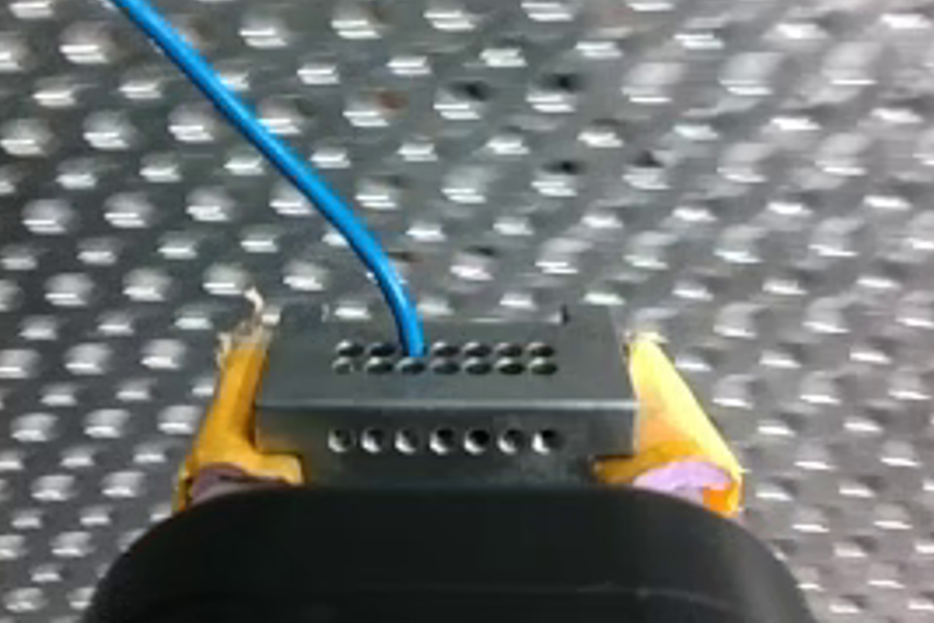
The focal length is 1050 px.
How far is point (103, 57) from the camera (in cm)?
23.2
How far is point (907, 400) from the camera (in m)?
0.252
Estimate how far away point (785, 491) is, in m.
0.267
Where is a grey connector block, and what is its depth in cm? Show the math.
Position in the image: (498, 411)
Edges: (260, 395), (631, 395)
Apparent size = 631 - 260 = 371 px
Physical size ≈ 4.1 cm
Distance from the camera = focal length * physical size / apparent size = 1050 * 4.1 / 371 = 11.6 cm
